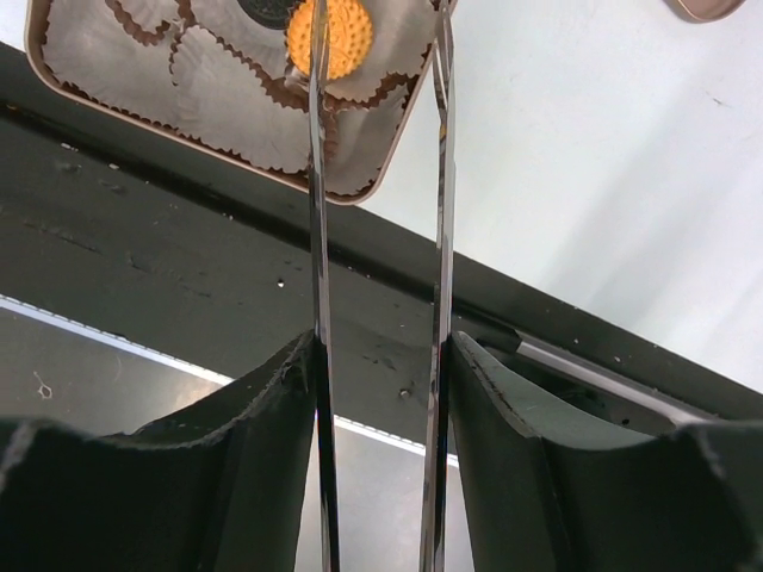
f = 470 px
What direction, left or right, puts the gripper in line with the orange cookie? left
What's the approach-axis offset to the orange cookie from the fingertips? 0.185 m
